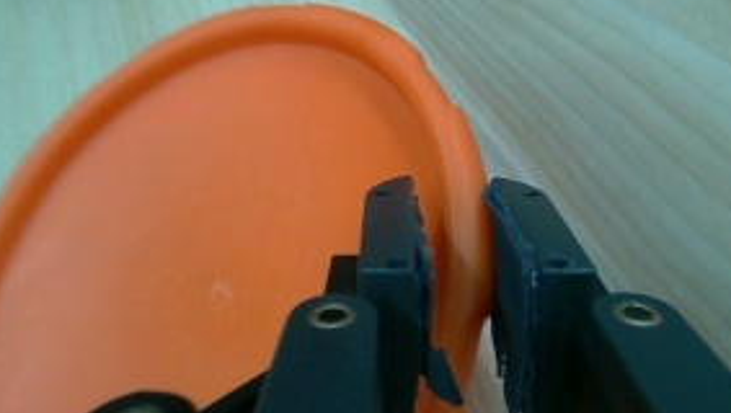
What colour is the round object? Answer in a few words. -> Bright orange
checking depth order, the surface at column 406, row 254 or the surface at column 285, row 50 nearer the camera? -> surface at column 406, row 254
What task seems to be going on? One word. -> Grasping
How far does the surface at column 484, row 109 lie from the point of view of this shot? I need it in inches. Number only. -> 6.2
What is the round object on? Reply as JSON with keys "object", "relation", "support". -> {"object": "round object", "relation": "on", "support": "wood-grain surface"}
